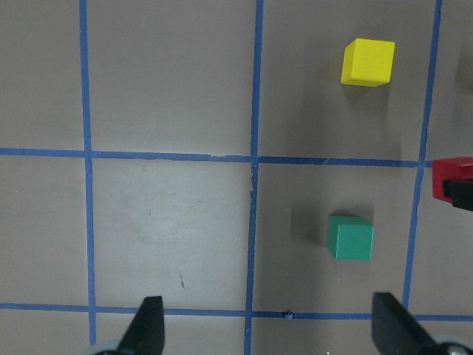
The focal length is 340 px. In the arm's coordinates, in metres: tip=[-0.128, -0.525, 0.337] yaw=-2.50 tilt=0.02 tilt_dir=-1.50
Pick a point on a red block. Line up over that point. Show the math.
Red block: at (454, 168)
Spot straight below the gripper: (246, 195)
Gap right in the picture: about 0.254 m
Gap up in the picture: about 0.039 m
Picture right, in the arm's axes = (cos(yaw), sin(yaw)) = (cos(-2.50), sin(-2.50)) = (-0.801, -0.598)
Picture up, in the arm's axes = (-sin(yaw), cos(yaw)) = (0.598, -0.801)
Move = gap right * picture right + gap up * picture up = 0.254 * (-0.801, -0.598) + 0.039 * (0.598, -0.801) = (-0.180, -0.183) m
Target = tip + move = (-0.128, -0.525) + (-0.180, -0.183) = (-0.308, -0.708) m
Length of the move = sqrt((-0.180)^2 + (-0.183)^2) = 0.257 m
Lined up to begin with (within 0.02 m)? 0.257 >= 0.02, so no
